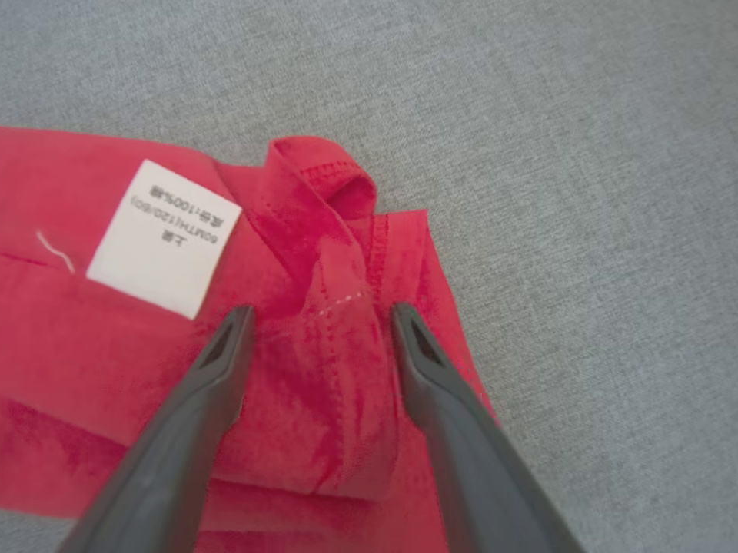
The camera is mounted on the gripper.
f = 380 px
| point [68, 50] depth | 6.1 inches |
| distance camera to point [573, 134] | 5.8 inches |
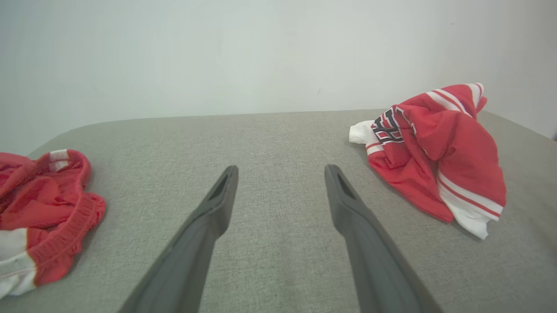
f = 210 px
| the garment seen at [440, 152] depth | 8.5 inches |
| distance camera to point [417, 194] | 9.3 inches |
